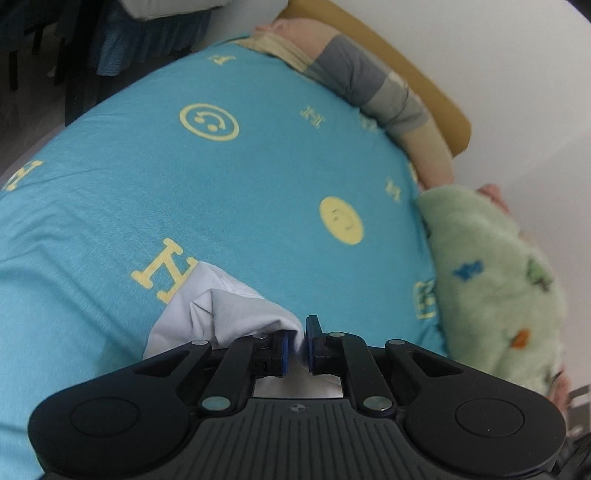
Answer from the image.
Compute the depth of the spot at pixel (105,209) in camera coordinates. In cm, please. ~17.4 cm
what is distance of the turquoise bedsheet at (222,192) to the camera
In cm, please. ~24.8 cm
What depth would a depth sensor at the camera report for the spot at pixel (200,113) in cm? ~27.9 cm
